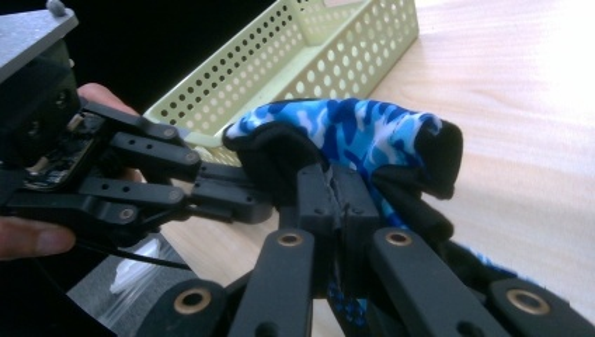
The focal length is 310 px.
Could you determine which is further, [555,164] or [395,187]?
[555,164]

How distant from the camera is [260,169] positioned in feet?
0.43

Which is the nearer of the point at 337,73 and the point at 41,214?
the point at 41,214

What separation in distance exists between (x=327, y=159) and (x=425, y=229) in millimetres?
45

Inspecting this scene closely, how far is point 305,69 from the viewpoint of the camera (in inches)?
9.89

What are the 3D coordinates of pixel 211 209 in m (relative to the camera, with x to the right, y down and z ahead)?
(-0.043, 0.021, 0.154)

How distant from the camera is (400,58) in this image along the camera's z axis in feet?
1.14

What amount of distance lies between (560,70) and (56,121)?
0.34m

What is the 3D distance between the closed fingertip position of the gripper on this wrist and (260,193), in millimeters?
42

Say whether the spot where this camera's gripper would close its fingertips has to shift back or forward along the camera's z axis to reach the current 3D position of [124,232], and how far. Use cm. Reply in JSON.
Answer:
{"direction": "forward", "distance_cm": 2.6}

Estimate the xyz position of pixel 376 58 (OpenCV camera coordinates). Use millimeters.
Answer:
(83, -114, 316)

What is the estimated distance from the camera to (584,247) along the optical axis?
0.15 m

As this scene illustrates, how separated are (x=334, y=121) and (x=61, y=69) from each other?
0.458ft

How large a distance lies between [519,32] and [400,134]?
292 millimetres

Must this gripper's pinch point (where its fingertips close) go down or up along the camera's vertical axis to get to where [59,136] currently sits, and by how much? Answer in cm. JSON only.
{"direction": "up", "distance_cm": 2.3}

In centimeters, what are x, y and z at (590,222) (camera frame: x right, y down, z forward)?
(15.3, 2.8, 15.8)

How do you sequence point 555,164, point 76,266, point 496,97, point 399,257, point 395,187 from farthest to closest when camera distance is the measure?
point 76,266 > point 496,97 > point 555,164 > point 395,187 > point 399,257

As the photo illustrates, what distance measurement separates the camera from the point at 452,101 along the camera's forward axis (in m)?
0.26

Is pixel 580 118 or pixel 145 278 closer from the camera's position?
pixel 580 118

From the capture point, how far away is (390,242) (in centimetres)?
6.8

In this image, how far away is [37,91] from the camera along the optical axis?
137 mm

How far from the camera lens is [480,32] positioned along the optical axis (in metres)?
0.31

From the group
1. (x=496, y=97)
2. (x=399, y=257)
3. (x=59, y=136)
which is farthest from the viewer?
(x=496, y=97)

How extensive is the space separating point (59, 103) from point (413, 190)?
0.17 metres

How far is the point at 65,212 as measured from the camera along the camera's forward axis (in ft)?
0.44

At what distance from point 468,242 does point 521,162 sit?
0.07 m

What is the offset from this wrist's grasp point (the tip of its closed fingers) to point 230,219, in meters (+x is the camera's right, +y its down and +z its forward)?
(-0.043, 0.020, 0.046)
